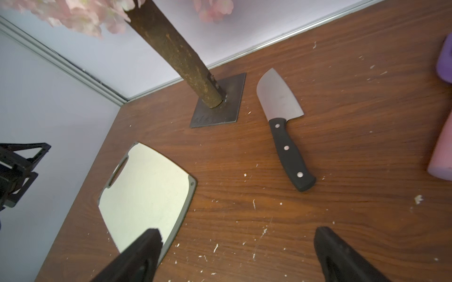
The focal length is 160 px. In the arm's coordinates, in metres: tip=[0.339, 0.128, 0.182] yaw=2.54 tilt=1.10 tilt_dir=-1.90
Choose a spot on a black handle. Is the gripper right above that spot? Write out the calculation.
Black handle: pixel (302, 178)
Where the gripper would land: (289, 243)
Offset right in the picture ≈ 0.036 m
Offset up in the picture ≈ 0.075 m
Picture right, in the arm's axes = (cos(yaw), sin(yaw)) = (cos(2.54), sin(2.54)) = (-0.824, 0.566)
Picture up, in the arm's axes = (-sin(yaw), cos(yaw)) = (-0.566, -0.824)
Move = offset right × picture right + offset up × picture up = 0.036 × (-0.824, 0.566) + 0.075 × (-0.566, -0.824) = (-0.072, -0.041) m
New position = tip + move = (0.339, 0.128) + (-0.072, -0.041) = (0.267, 0.087) m
Distance to move = √((-0.072)² + (-0.041)²) = 0.083 m
Lined up (within 0.02 m)? 0.083 ≥ 0.02, so no
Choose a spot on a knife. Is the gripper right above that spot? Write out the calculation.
Knife: pixel (278, 101)
Where the gripper would land: (289, 243)
Offset right in the picture ≈ 0.024 m (measured in the arm's xy plane; from this camera angle, the point appears left of the landing spot)
Offset up in the picture ≈ 0.239 m
Picture right, in the arm's axes = (cos(yaw), sin(yaw)) = (cos(2.54), sin(2.54)) = (-0.824, 0.566)
Picture up, in the arm's axes = (-sin(yaw), cos(yaw)) = (-0.566, -0.824)
Move = offset right × picture right + offset up × picture up = 0.024 × (-0.824, 0.566) + 0.239 × (-0.566, -0.824) = (-0.155, -0.183) m
New position = tip + move = (0.339, 0.128) + (-0.155, -0.183) = (0.184, -0.055) m
Distance to move = √((-0.155)² + (-0.183)²) = 0.240 m
Lined up (within 0.02 m)? 0.240 ≥ 0.02, so no
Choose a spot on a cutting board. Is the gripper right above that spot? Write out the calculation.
Cutting board: pixel (146, 199)
Where the gripper would land: (289, 243)
Offset right in the picture ≈ -0.326 m
Offset up in the picture ≈ 0.089 m
Picture right, in the arm's axes = (cos(yaw), sin(yaw)) = (cos(2.54), sin(2.54)) = (-0.824, 0.566)
Picture up, in the arm's axes = (-sin(yaw), cos(yaw)) = (-0.566, -0.824)
Move = offset right × picture right + offset up × picture up = -0.326 × (-0.824, 0.566) + 0.089 × (-0.566, -0.824) = (0.218, -0.258) m
New position = tip + move = (0.339, 0.128) + (0.218, -0.258) = (0.557, -0.130) m
Distance to move = √(0.218² + (-0.258)²) = 0.338 m
Lined up (within 0.02 m)? 0.338 ≥ 0.02, so no
